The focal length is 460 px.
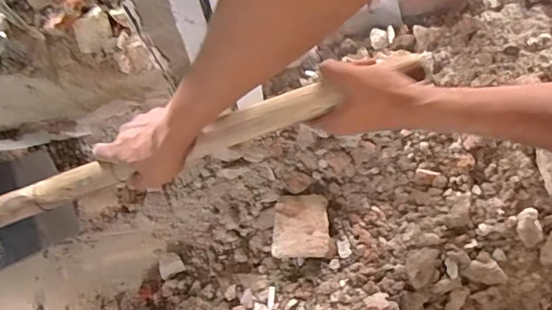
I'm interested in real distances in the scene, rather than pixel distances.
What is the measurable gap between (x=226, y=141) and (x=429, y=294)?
41.9cm

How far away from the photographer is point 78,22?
2.159ft

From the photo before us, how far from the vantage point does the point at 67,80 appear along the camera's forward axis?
710mm

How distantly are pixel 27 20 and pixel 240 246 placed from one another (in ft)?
1.673

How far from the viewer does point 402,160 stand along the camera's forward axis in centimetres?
76.9

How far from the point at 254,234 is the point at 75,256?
1.149 feet

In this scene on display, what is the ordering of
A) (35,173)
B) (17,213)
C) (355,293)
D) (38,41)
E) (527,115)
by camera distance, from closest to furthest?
(527,115)
(17,213)
(38,41)
(355,293)
(35,173)

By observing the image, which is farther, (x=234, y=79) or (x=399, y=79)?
(x=399, y=79)

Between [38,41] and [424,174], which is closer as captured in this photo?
[38,41]

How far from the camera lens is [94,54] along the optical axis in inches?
27.37

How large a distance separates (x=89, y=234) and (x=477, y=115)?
769 mm

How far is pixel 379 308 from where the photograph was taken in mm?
698

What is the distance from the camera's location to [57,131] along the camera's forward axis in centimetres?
87.0

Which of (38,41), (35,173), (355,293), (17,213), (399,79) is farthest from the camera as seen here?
(35,173)

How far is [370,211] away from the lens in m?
0.791

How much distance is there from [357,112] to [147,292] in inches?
23.58

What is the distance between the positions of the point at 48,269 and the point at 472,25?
898 mm

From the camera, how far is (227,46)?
1.084 ft

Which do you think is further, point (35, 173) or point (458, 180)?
point (35, 173)

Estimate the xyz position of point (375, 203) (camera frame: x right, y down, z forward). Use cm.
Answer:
(16.9, 8.3, 79.1)

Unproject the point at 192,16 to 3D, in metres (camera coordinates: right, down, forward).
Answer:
(-0.083, -0.138, 0.463)

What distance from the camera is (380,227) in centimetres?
76.8

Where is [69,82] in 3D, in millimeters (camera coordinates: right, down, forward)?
(-318, -112, 713)
